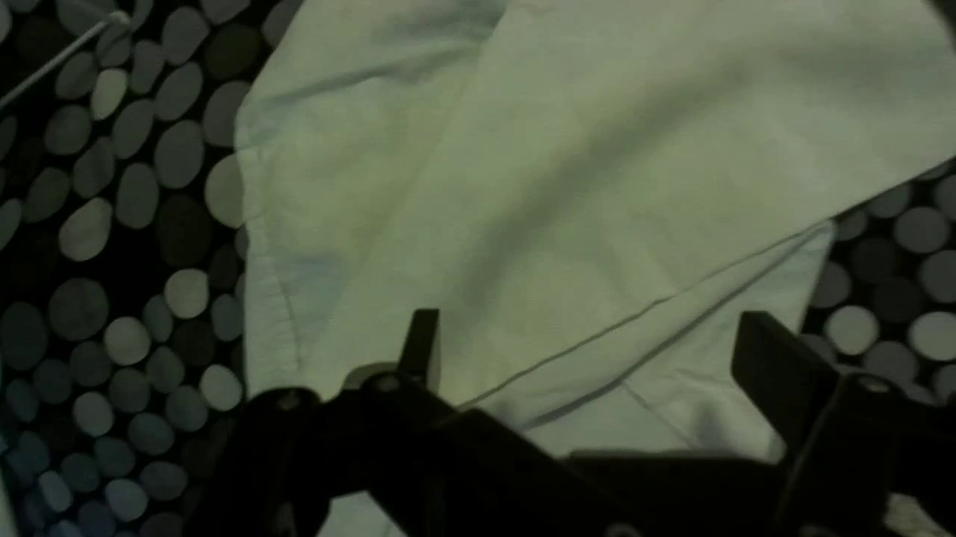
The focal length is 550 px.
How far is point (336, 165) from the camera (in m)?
0.319
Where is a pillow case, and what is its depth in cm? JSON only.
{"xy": [598, 186], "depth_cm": 29.3}
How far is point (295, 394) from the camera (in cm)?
10.9
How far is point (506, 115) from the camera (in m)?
0.306
